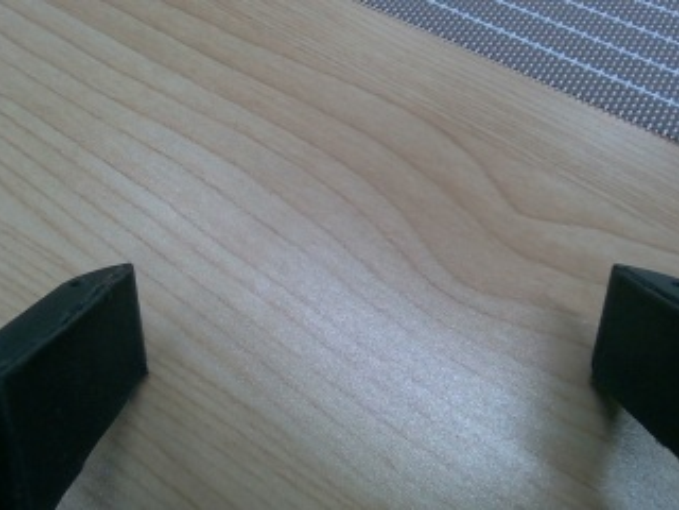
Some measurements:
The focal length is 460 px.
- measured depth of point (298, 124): 12.5cm.
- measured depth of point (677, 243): 11.2cm.
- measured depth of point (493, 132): 12.5cm.
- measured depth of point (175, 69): 13.4cm.
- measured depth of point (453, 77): 13.4cm.
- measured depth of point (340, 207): 11.4cm.
